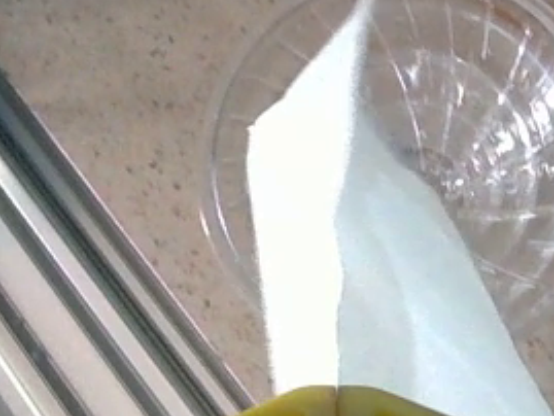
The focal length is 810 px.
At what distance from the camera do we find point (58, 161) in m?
0.416

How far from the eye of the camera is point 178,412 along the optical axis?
0.384 meters

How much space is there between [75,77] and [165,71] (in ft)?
0.162

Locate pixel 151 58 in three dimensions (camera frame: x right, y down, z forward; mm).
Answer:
(-63, -76, 409)

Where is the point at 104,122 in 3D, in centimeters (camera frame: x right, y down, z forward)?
(-8.7, -4.4, 41.1)

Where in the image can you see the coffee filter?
(357, 221)

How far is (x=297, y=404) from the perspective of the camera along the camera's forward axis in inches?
3.38

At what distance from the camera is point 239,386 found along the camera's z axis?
1.243 ft

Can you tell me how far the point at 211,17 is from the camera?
0.404m

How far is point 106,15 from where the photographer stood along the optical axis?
41.8 centimetres

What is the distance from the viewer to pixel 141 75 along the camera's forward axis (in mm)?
409

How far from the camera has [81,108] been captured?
1.361 ft
